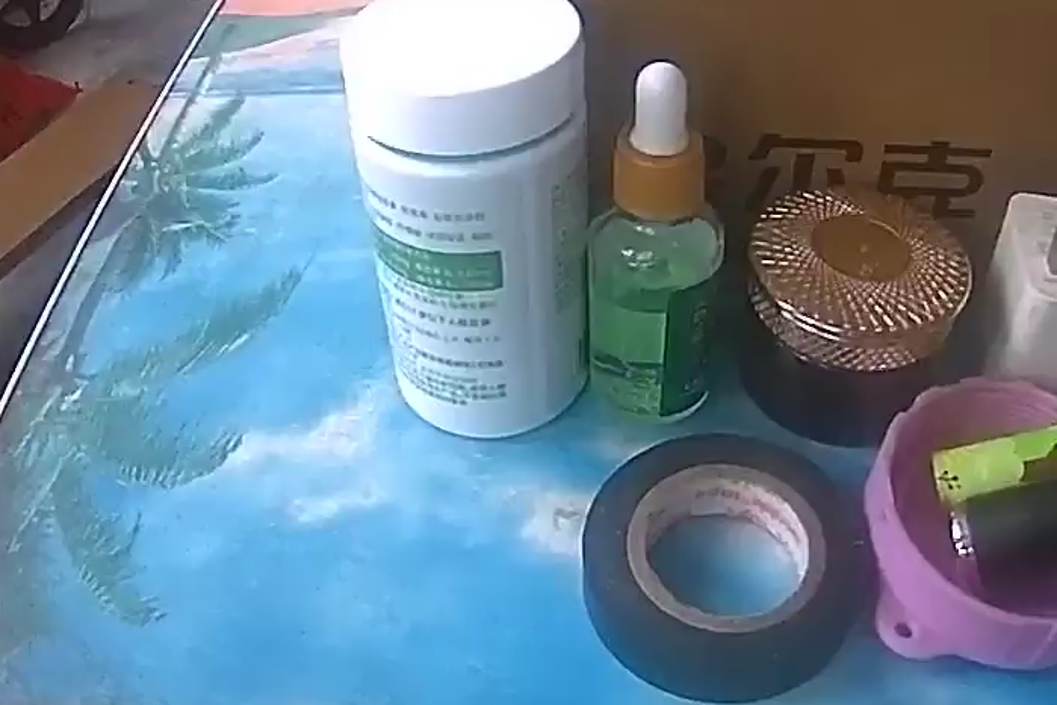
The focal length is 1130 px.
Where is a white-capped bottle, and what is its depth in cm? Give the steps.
Position in the image: (469, 206)
Edges: (366, 212), (588, 204)
Span in the image = sqrt((588 - 366)^2 + (212 - 204)^2) = 222 px
True span: about 5.0 cm
Depth = focal length * true span / span in the image = 1130 * 5.0 / 222 = 25.5 cm
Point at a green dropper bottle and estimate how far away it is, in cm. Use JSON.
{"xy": [654, 280], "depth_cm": 26.0}
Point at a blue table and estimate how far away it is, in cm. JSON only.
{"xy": [289, 525], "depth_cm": 28.2}
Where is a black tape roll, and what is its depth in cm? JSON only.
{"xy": [719, 563], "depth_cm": 26.8}
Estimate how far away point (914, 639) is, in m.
0.244
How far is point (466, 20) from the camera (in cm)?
23.0
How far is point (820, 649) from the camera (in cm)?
24.4
